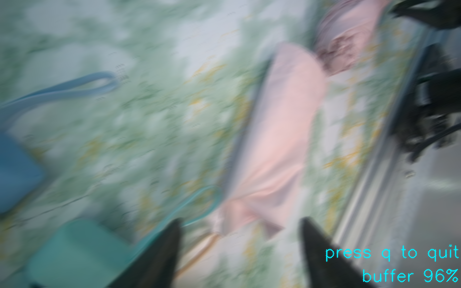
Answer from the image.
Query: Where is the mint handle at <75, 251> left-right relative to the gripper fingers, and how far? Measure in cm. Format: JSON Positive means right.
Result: {"right_cm": -9.5}
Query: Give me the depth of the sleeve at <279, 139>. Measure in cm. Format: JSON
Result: {"value_cm": 14.3}
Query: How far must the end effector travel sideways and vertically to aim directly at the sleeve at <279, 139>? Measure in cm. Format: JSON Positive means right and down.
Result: {"right_cm": 3.6, "down_cm": -2.0}
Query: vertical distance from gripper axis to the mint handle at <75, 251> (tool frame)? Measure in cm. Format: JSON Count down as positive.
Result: {"down_cm": 1.1}
